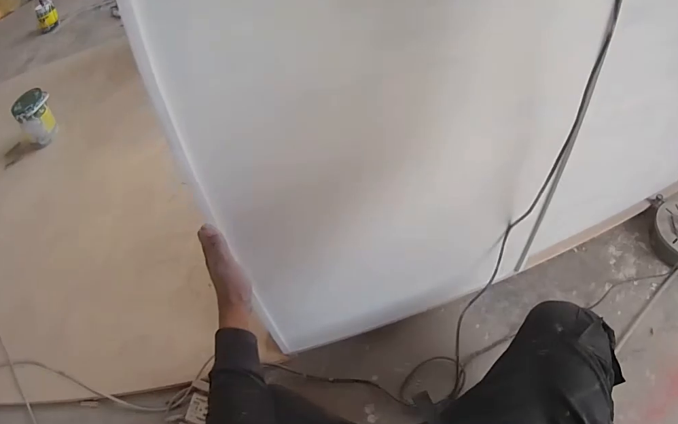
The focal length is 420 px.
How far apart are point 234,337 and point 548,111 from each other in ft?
1.779

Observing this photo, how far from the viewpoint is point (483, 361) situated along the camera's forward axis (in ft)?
2.815

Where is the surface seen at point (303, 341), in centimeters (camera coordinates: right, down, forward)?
(-7.9, 27.0, 84.7)

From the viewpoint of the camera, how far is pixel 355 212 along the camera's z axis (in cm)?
62.2

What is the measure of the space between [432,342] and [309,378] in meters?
0.286

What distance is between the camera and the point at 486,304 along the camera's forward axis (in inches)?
37.18

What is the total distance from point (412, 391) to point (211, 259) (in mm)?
534

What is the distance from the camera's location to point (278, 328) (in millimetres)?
778

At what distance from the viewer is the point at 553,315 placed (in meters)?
0.646

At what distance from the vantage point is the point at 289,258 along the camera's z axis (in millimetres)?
636

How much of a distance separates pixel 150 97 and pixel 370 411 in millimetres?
745

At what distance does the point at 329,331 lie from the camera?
2.775ft

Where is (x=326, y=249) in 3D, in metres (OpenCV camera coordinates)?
(-0.020, 0.059, 0.656)

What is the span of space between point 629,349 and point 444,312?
0.473 metres

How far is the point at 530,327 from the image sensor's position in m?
0.648

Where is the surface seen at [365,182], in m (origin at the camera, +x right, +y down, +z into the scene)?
(0.037, -0.041, 0.585)

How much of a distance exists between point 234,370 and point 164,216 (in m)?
0.721

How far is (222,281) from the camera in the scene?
52.1cm
